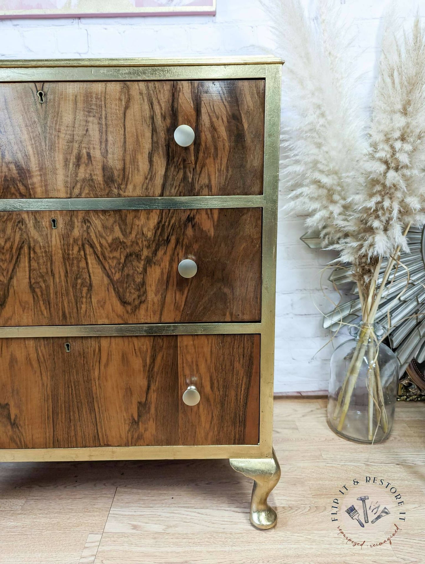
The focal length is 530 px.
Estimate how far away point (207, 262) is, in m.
0.863
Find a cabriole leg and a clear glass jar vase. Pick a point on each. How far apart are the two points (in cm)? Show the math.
Cabriole leg: at (261, 487), depth ≈ 93.9 cm
Clear glass jar vase: at (363, 387), depth ≈ 117.9 cm
Difference across the image ≈ 28.2 cm
Depth difference = 117.9 - 93.9 = 24.0 cm
Total distance = √(difference across the image² + depth difference²) = √(28.2² + 24.0²) = 37.0 cm
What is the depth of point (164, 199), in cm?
84.2
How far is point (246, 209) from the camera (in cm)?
84.8
